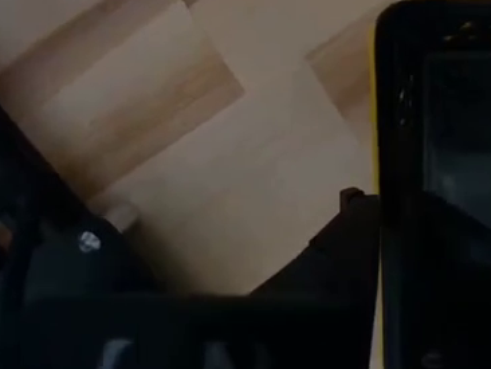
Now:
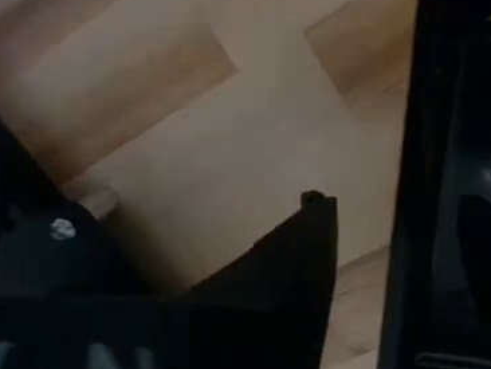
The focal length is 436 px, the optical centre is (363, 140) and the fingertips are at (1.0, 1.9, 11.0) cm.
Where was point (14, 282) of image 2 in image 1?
[44, 292]
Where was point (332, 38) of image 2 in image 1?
[330, 61]
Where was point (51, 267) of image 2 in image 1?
[78, 277]
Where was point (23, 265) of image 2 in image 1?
[53, 276]
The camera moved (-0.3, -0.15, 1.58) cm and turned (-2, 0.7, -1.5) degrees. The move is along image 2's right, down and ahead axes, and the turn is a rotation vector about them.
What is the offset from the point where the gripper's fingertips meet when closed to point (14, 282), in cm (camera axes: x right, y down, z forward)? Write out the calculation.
Same point in image 1: (44, 292)
Lens distortion: small
Corrected for the turn = (44, 292) rotated by (2, -0.7, 1.5) degrees = (36, 268)
Disparity in x = 36 − 14 = 22 px
Pixels from centre = 36 − 363 = -327 px
Depth = (focal length × move right − pixels from centre × move ahead) / disparity = (436 × (-0.3) − (-327) × 1.58) / 22 = (-130.8 − (-516.66)) / 22 = 385.86 / 22 = 17.5 cm
Right of the camera ≈ -14.2 cm
Down from the camera ≈ 5.8 cm
Offset = (right, down, depth) − fingertips = (-14.2, 5.8, 17.5) − (1.0, 1.9, 11.0) = (-15.2, 3.9, 6.5) cm
Would closing now pinch that exact spot? no
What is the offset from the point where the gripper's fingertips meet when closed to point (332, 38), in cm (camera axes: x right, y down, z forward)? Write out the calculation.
Same point in image 1: (330, 61)
Lens distortion: small
Corrected for the turn = (330, 61) rotated by (2, -0.7, 1.5) degrees = (327, 44)
Disparity in y = 44 − 38 = 6 px, too small to triangulate
Depth by eye ≈ 16.0 cm
Right of the camera = (x − centre x) × depth / focal length = (332 − 363) × 16.0 / 436 = -1.1 cm
Down from the camera = (y − centre y) × depth / focal length = (38 − 140) × 16.0 / 436 = -3.7 cm
Offset = (right, down, depth) − fingertips = (-1.1, -3.7, 16.0) − (1.0, 1.9, 11.0) = (-2.1, -5.6, 5.0) cm
Would closing now pinch that exact spot? no
